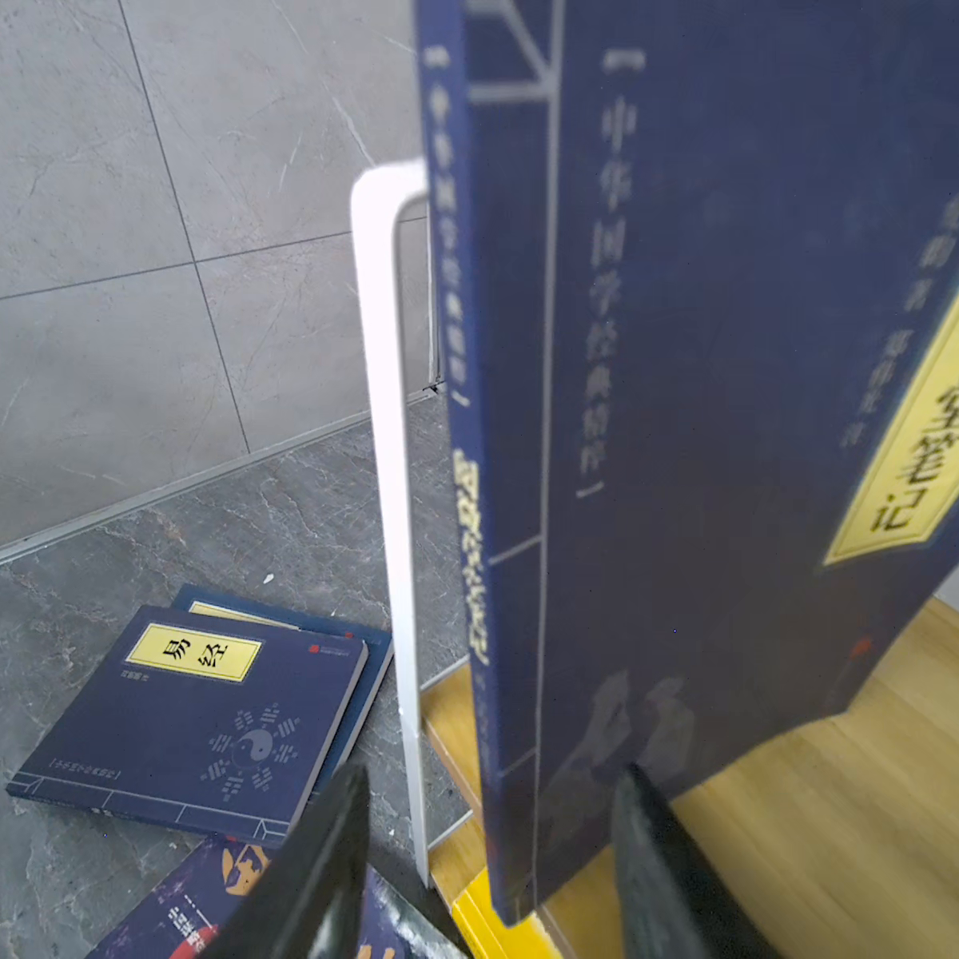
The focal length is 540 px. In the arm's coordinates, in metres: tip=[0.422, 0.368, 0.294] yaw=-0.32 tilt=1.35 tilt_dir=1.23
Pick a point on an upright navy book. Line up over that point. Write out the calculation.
Upright navy book: at (711, 416)
Spot straight below the gripper: (498, 786)
Gap right in the image: about 0.026 m
Gap up in the image: about 0.026 m
Image right, in the arm's axes = (cos(yaw), sin(yaw)) = (cos(-0.32), sin(-0.32)) = (0.949, -0.315)
Image up, in the arm's axes = (-sin(yaw), cos(yaw)) = (0.315, 0.949)
Move = gap right * image right + gap up * image up = 0.026 * (0.949, -0.315) + 0.026 * (0.315, 0.949) = (0.033, 0.016) m
Target = tip + move = (0.422, 0.368) + (0.033, 0.016) = (0.455, 0.384) m
Length of the move = sqrt(0.033^2 + 0.016^2) = 0.037 m
Lined up before the move (within 0.02 m)? 0.037 >= 0.02, so no
